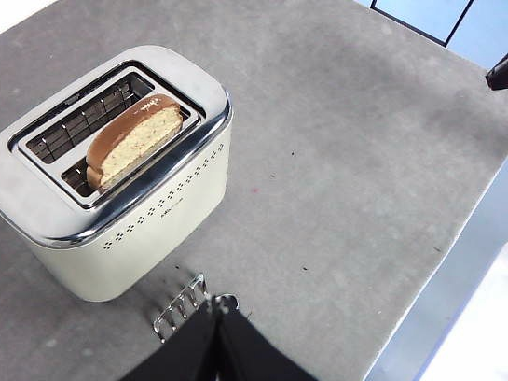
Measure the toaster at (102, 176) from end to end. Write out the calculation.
Real span ≈ 25.5 cm
Opposite edges: (27, 242), (215, 79)
Apparent span = √((215 − 27)² + (242 − 79)²) = 249 px
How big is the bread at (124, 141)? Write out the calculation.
Real span ≈ 10.8 cm
Opposite edges: (86, 172), (175, 102)
Apparent span = √((175 − 86)² + (172 − 102)²) = 113 px
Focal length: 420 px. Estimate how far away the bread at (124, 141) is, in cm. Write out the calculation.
Depth = focal length × real span / apparent span = 420 × 10.8 / 113 = 40.1 cm
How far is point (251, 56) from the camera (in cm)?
74.7
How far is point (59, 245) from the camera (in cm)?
36.7
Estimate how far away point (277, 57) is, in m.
0.748
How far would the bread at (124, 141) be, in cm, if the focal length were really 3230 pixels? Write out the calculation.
Depth = focal length × real span / apparent span = 3230 × 10.8 / 113 = 308.7 cm
